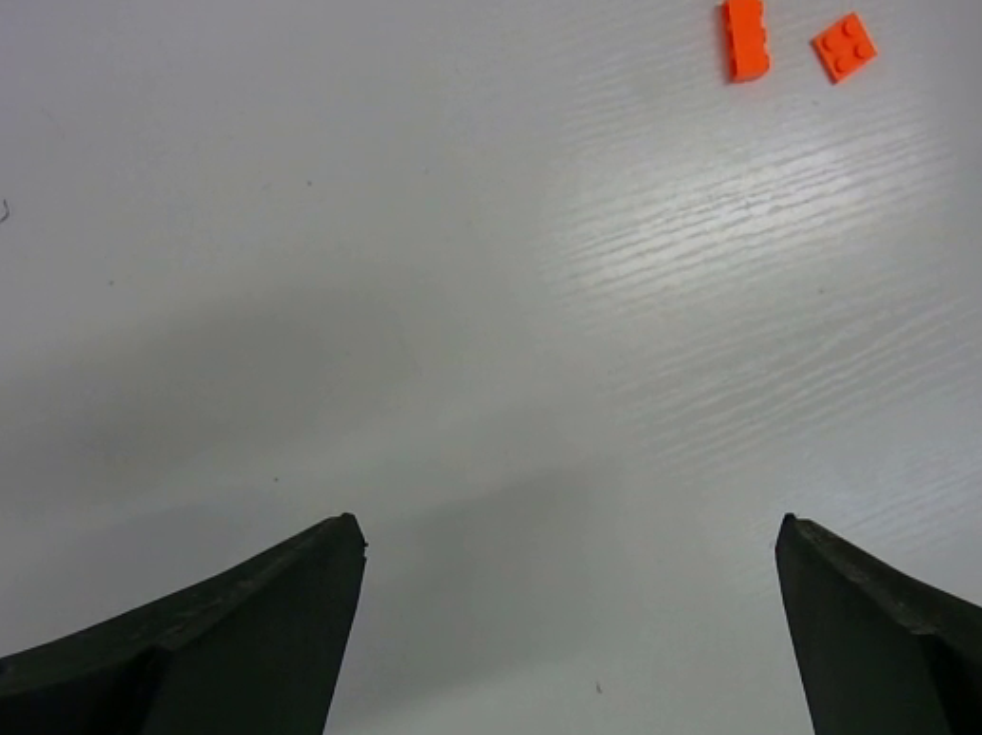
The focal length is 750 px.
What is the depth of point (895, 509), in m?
0.275
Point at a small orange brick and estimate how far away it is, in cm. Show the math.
Pixel: (844, 46)
Edges: (823, 62), (868, 32)
Size in the image = √((868 − 823)² + (62 − 32)²) = 54 px
Real size ≈ 1.7 cm
Distance from the camera = focal length × real size ÷ size in the image = 750 × 1.7 ÷ 54 = 23.6 cm
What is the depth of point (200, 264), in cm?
22.5
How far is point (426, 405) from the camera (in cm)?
24.3
